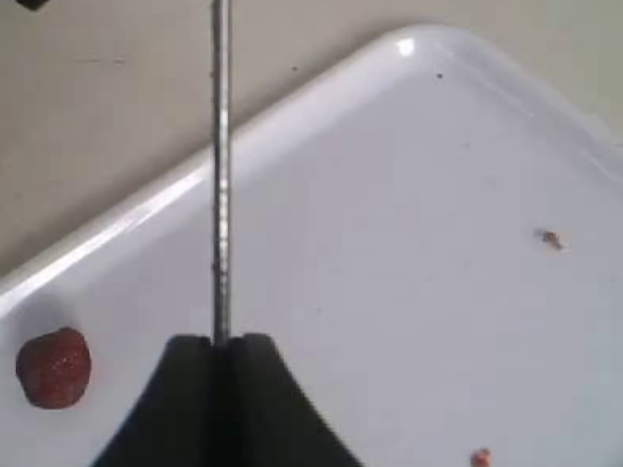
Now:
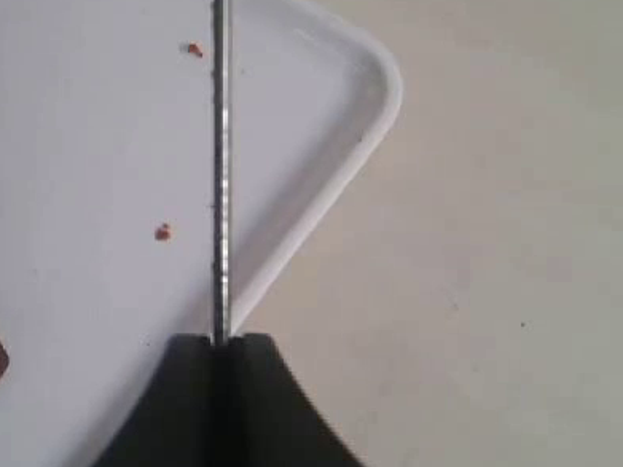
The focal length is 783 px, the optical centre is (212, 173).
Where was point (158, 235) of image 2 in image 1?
[474, 461]
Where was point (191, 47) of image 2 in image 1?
[548, 235]
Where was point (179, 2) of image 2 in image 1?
[537, 178]
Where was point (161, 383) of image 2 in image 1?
on the gripper
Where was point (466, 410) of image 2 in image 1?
out of view
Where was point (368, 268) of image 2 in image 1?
out of view
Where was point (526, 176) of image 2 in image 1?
out of view
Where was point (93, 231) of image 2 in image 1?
[390, 432]
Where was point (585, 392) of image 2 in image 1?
out of view
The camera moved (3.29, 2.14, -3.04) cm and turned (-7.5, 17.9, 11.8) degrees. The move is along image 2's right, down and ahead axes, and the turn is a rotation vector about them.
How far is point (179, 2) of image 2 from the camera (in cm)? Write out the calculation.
Match in image 1: (537, 178)
Lens distortion: small
Without the rotation = (537, 178) rotated by (7.5, -17.9, -11.8) degrees = (263, 40)
Parallax in x = 263 − 179 = 84 px
Pixels from centre = 263 − 212 = 51 px
Depth = (focal length × move right − pixels from centre × move ahead) / parallax = (783 × 3.29 − 51 × (-3.04)) / 84 = (2576.07 − (-155.04)) / 84 = 2731.11 / 84 = 32.5 cm
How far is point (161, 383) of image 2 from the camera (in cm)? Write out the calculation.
Match in image 1: it moves with the camera, so can't triangulate
Depth by eye ≈ 9.9 cm
